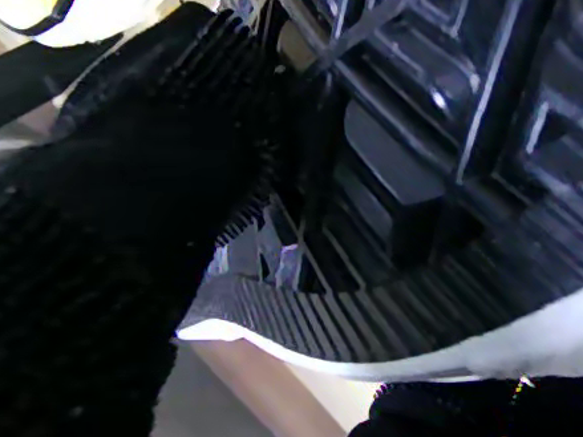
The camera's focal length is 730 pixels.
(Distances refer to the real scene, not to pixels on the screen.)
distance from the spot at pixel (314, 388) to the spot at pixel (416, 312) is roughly 383 mm
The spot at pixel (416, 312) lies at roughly 69 mm from the camera.
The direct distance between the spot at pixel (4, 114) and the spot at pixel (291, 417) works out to 239 mm.
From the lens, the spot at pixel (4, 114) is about 330 mm away.
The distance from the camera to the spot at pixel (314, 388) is 441 mm.
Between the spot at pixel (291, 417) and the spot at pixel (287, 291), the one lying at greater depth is the spot at pixel (291, 417).
